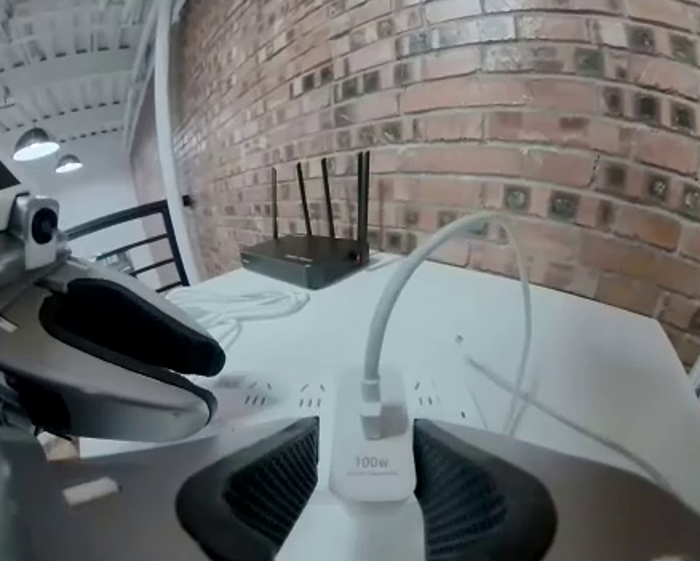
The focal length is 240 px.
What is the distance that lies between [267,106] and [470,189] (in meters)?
0.698

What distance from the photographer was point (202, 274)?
1554 millimetres

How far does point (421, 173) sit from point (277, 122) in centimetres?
51.9

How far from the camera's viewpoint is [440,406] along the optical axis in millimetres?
174

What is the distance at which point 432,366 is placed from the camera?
220mm

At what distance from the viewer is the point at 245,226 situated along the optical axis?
1.027m

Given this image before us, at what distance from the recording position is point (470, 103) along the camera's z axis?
1.138ft

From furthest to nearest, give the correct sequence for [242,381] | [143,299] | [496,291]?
[496,291], [242,381], [143,299]

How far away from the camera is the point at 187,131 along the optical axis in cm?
122.9

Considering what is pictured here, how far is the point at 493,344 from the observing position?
0.240 metres

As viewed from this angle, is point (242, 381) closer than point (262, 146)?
Yes

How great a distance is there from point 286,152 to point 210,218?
86.6 cm

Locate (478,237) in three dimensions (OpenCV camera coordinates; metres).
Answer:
(0.242, -0.085, 0.420)

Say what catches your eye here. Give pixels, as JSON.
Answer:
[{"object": "white charger", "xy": [374, 478]}]

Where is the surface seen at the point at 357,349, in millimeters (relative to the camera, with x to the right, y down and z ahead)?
(7, 75, 255)

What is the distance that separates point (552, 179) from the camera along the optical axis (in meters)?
0.303

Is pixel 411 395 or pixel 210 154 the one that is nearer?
pixel 411 395

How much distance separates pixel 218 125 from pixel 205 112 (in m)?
0.197
